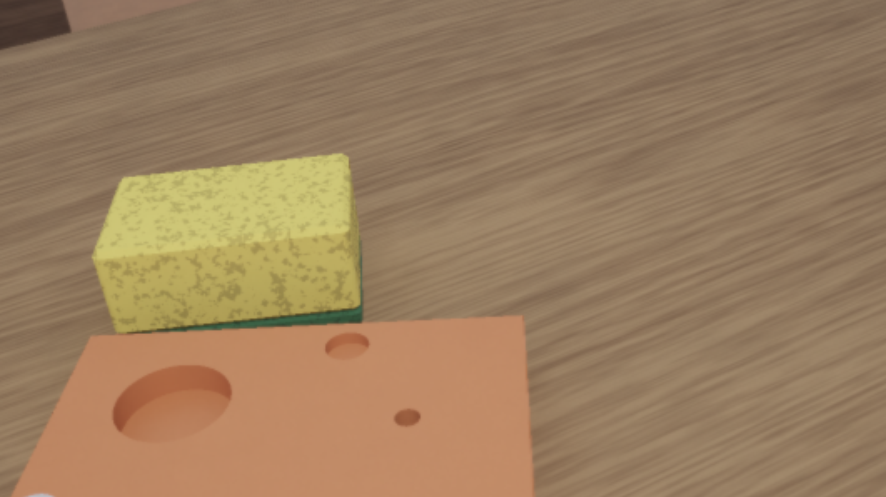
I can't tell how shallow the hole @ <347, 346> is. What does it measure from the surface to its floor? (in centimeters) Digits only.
0.4

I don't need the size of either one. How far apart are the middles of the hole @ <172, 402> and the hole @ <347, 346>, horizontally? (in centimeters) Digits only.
5.4

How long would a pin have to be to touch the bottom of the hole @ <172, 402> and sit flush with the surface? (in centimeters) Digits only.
1.0

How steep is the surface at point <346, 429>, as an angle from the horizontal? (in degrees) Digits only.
0

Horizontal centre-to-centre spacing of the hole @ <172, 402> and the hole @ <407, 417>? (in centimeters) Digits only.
7.0

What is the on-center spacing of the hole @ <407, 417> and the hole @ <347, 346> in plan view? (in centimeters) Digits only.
3.9

